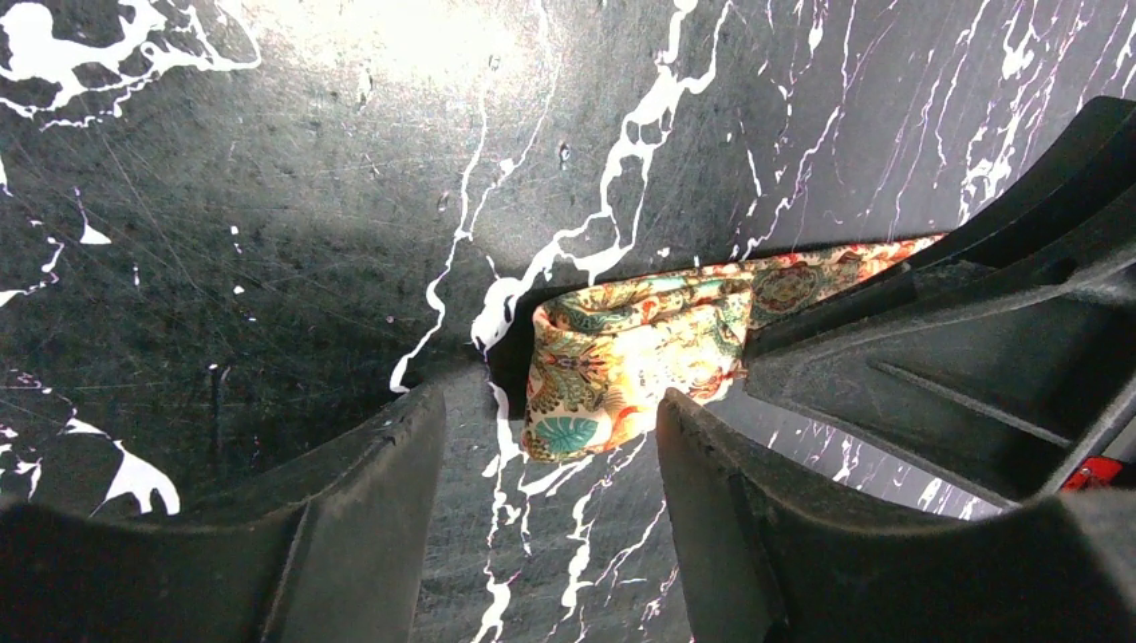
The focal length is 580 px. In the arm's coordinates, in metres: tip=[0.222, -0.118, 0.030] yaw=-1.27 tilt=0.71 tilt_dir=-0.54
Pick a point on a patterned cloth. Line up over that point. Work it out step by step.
Patterned cloth: pixel (641, 335)
Where the gripper would land: (548, 395)
Offset right in the image ≈ 0.024 m
Offset up in the image ≈ 0.014 m
Image right, in the arm's axes = (cos(yaw), sin(yaw)) = (cos(-1.27), sin(-1.27)) = (0.296, -0.955)
Image up, in the arm's axes = (-sin(yaw), cos(yaw)) = (0.955, 0.296)
Move = offset right × image right + offset up × image up = 0.024 × (0.296, -0.955) + 0.014 × (0.955, 0.296) = (0.020, -0.019) m
Target = tip + move = (0.222, -0.118) + (0.020, -0.019) = (0.242, -0.137) m
Length of the move = √(0.020² + (-0.019)²) = 0.028 m
Lined up before moving (within 0.02 m)? 0.028 ≥ 0.02, so no
